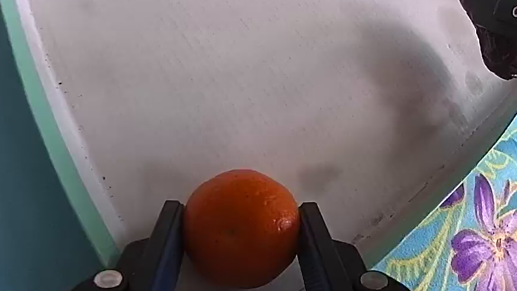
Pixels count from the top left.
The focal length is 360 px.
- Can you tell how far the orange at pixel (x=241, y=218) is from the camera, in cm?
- Roughly 10.1 cm.
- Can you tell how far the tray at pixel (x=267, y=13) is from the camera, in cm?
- Roughly 17.7 cm.
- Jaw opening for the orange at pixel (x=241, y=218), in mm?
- It's about 35 mm across.
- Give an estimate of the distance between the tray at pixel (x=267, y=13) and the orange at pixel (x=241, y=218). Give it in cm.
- I get 11.2 cm.
